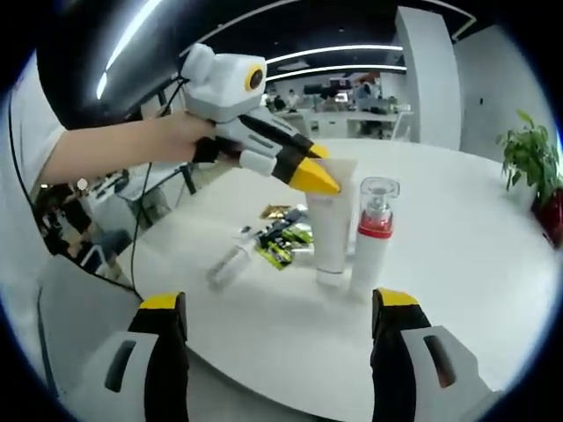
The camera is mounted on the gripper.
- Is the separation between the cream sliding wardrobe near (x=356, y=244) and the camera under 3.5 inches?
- I'd need a view that shows the cream sliding wardrobe, and this one doesn't.
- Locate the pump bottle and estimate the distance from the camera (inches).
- (x=369, y=237), 6.6 inches
